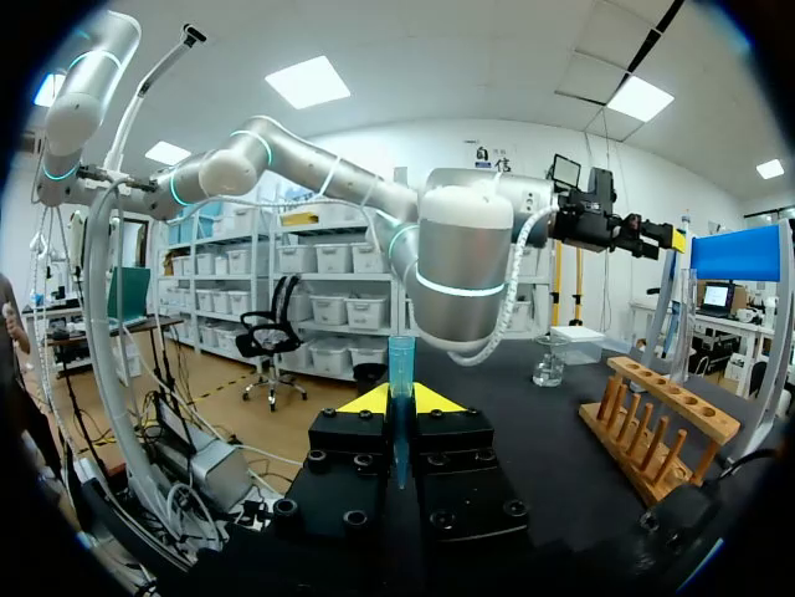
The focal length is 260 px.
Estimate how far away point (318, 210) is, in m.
2.080
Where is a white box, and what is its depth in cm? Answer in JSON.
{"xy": [368, 310], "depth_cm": 193.2}
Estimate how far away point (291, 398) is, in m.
1.780
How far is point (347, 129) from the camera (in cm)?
252.4
